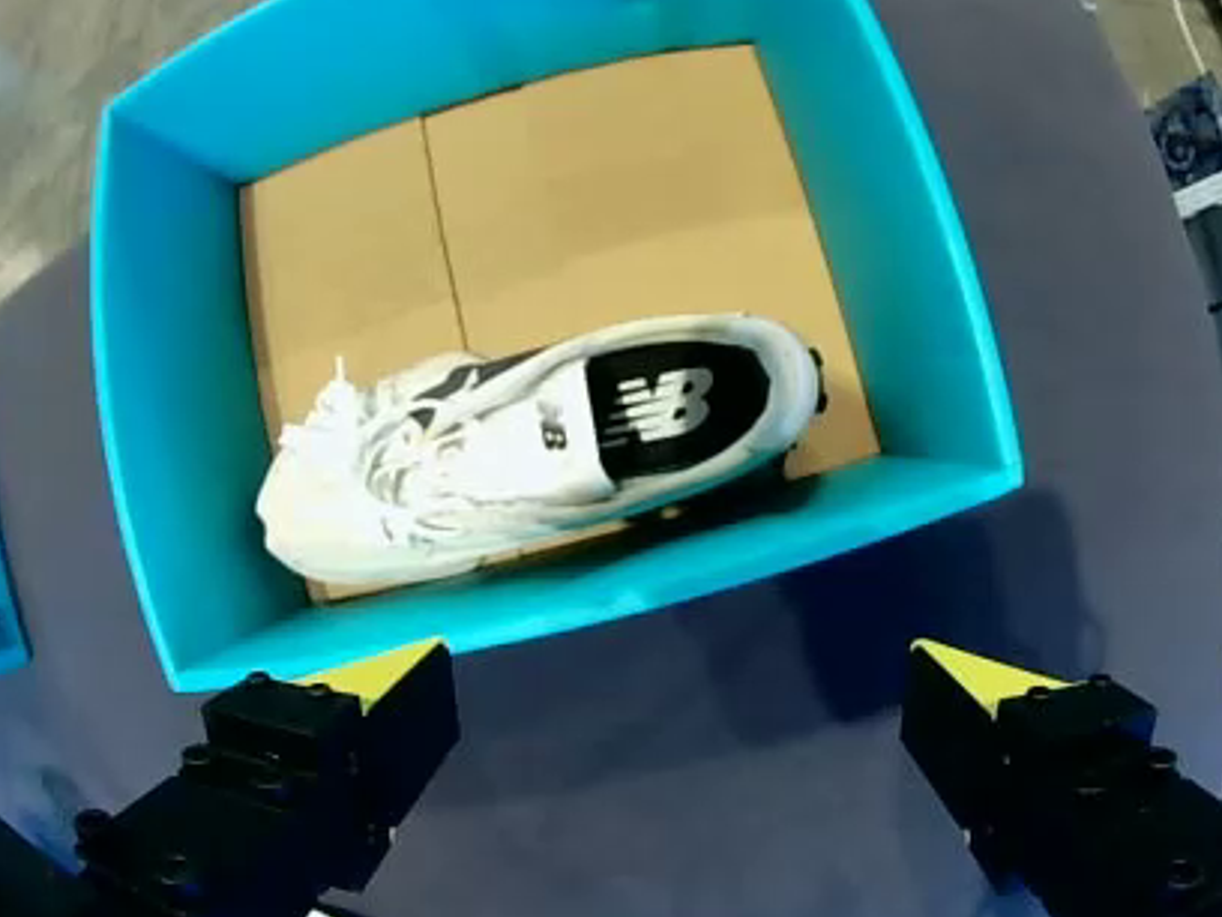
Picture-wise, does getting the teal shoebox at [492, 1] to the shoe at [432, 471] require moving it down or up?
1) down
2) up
1)
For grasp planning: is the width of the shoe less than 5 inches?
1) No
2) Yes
2)
